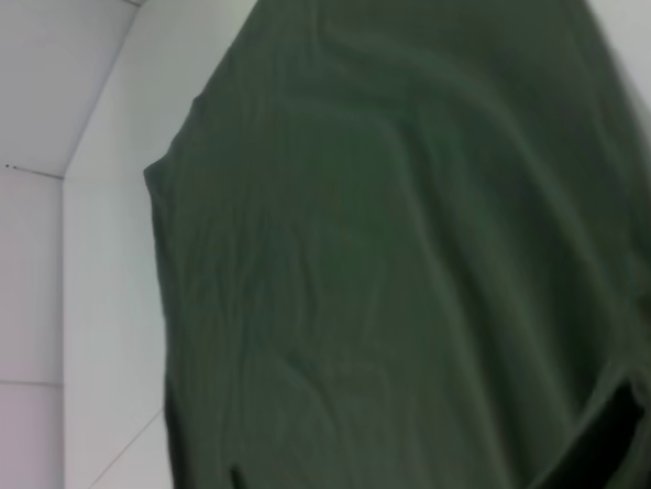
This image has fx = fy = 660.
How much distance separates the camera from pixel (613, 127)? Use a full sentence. In this image, the depth of pixel (613, 127) is roughly 29.2 cm.
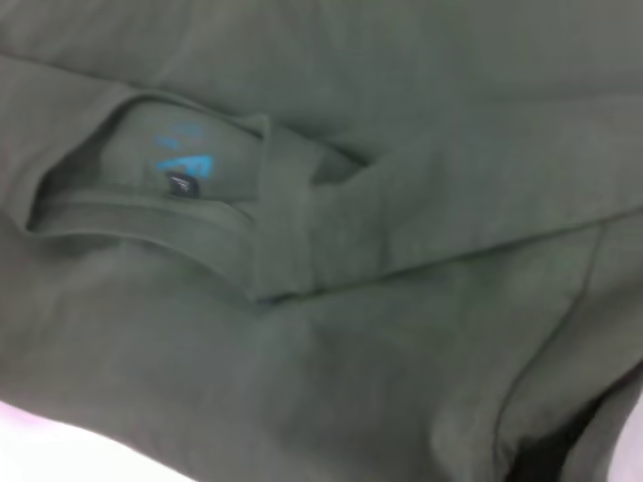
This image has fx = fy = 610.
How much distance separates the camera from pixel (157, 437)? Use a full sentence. In this image, the depth of pixel (157, 437) is roughly 28.5 cm.
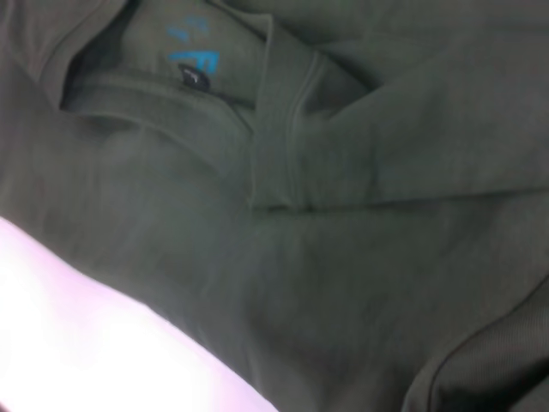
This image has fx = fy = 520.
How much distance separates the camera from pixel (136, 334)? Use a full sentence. In this image, the depth of pixel (136, 334) is roughly 29.9 cm.
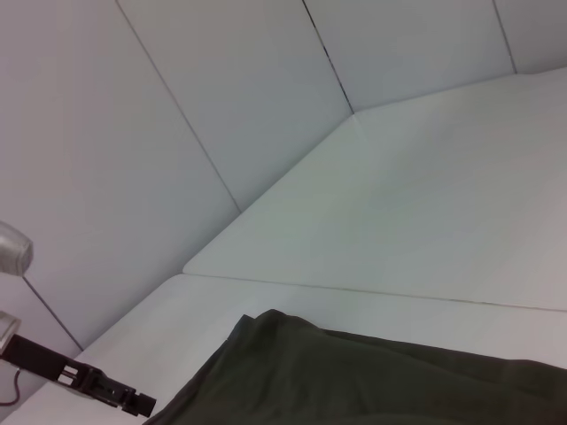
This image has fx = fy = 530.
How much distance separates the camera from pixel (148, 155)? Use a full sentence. In this image, the depth of pixel (148, 155) is roughly 96.7 cm.
